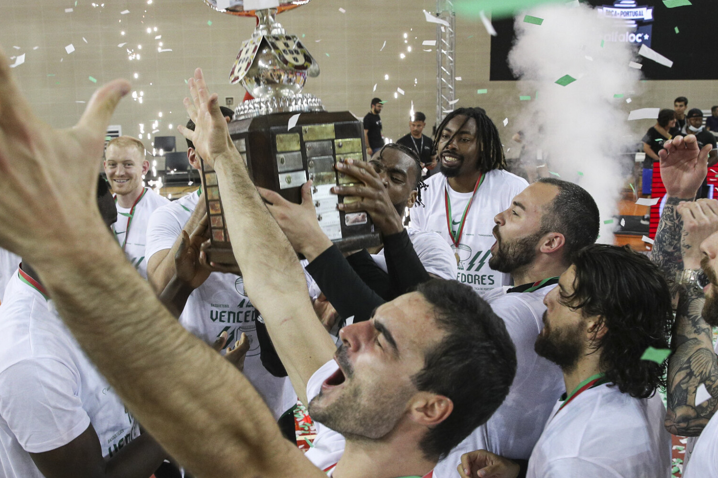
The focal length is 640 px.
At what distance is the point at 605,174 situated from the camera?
10336 millimetres

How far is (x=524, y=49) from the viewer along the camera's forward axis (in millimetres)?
10976

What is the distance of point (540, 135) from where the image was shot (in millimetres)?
11794

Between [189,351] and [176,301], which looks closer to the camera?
[189,351]

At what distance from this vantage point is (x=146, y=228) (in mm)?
3270

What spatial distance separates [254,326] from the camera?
8.16 feet

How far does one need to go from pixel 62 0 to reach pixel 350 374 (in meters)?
12.0

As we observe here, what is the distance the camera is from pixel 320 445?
1.37 metres

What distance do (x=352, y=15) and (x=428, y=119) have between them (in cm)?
244

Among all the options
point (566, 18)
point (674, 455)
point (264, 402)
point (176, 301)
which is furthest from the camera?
point (566, 18)

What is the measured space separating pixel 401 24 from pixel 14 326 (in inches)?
448

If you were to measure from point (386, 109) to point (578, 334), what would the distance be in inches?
426

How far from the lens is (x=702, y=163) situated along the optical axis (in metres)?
2.26

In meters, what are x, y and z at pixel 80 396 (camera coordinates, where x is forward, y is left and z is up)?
(1.61, 0.71, -0.40)

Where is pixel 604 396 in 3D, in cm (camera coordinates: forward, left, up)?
(152, -57, -37)

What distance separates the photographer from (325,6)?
11702 mm

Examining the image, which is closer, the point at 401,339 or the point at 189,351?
the point at 189,351

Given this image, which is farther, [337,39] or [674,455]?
[337,39]

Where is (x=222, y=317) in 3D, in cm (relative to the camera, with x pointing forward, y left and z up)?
(245, 53, -30)

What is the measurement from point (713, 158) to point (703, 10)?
13.0 ft

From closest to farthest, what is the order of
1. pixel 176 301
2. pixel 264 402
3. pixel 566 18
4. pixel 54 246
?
1. pixel 54 246
2. pixel 264 402
3. pixel 176 301
4. pixel 566 18

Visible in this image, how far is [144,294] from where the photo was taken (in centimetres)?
61

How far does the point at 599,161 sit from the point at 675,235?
859 centimetres
